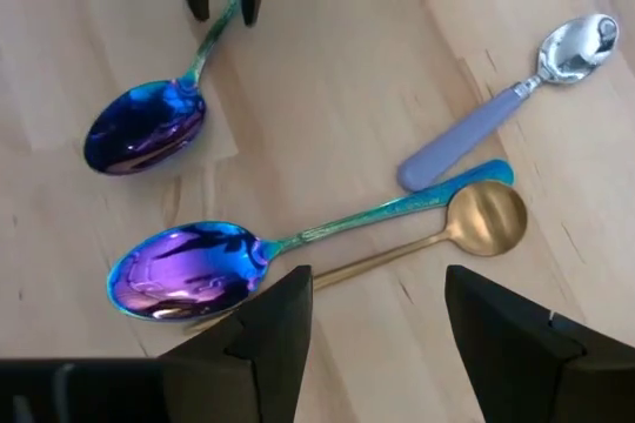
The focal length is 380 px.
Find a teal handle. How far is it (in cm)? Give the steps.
Position in the image: (494, 170)
Edge pixels: (275, 246), (511, 169)
Size in pixels = sqrt((511 - 275)^2 + (246 - 169)^2) = 248 px
Physical size ≈ 13.5 cm
Depth = focal length * physical size / size in pixels = 380 * 13.5 / 248 = 20.7 cm
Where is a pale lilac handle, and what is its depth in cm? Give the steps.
Position in the image: (441, 153)
Edge pixels: (451, 128), (469, 151)
Size in pixels = sqrt((469 - 451)^2 + (151 - 128)^2) = 29 px
Physical size ≈ 1.6 cm
Depth = focal length * physical size / size in pixels = 380 * 1.6 / 29 = 21.0 cm
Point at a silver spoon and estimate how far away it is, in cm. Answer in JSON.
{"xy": [577, 47], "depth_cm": 22.1}
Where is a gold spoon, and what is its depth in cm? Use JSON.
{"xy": [486, 225], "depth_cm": 19.3}
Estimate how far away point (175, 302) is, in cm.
15.6
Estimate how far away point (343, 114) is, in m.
0.21
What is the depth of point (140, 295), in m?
0.15
